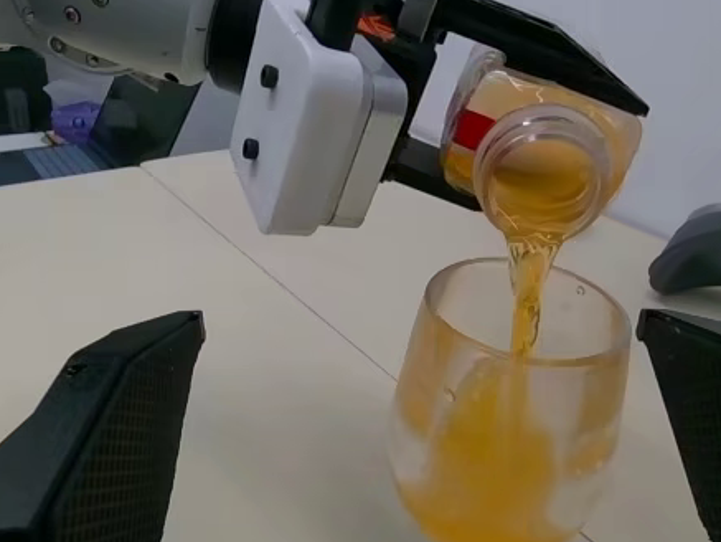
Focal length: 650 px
1. Using depth, how far is the orange drink at [523, 290] from the bottle at [543, 147]?
(A) 2.3 centimeters (B) 4.8 centimeters (C) 10.4 centimeters (D) 22.2 centimeters
(B)
2. How far back from the lens is the point at [697, 354]?
(A) 8.7 centimeters (B) 40.5 centimeters (C) 4.0 centimeters (D) 18.7 centimeters
(A)
3. The orange drink at [523, 290] and the bottle at [543, 147]: which is further from the camera?
(A) the bottle (B) the orange drink
(B)
4. Depth-wise, the point at [169, 61] or the point at [690, 334]: which comes first?
(A) the point at [169, 61] (B) the point at [690, 334]
(B)
5. Is the distance from the camera to the point at [142, 508] greater than the distance to the point at [240, 488]?
(A) Yes (B) No
(B)
6. Please verify whether the lens is less than 44 centimeters from the point at [177, 5].
(A) No (B) Yes
(B)
7. Next, the distance between the point at [142, 508] and the point at [254, 119].
(A) 2.9 centimeters (B) 5.7 centimeters (C) 11.1 centimeters
(C)
